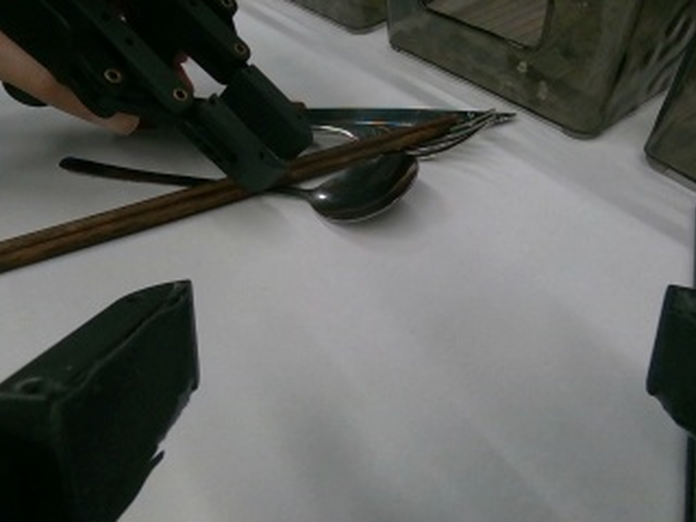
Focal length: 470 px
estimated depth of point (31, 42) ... 17.4 centimeters
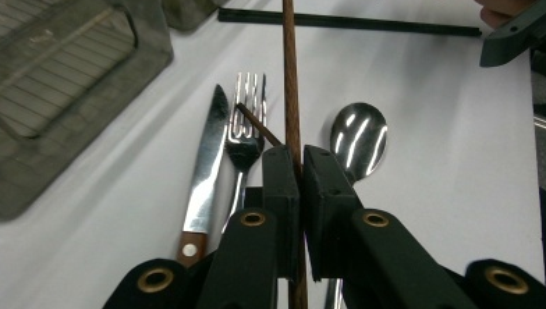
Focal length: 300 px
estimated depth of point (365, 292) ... 6.7 centimeters
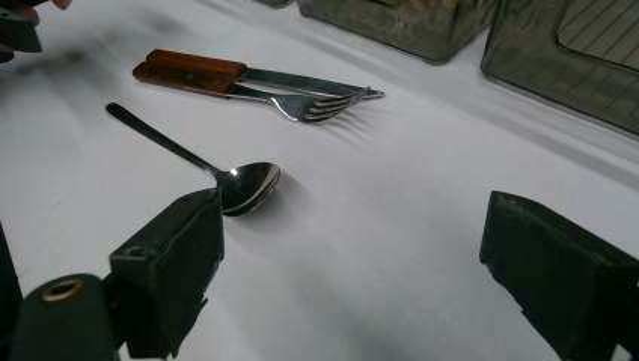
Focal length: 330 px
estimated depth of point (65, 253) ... 18.0 centimeters
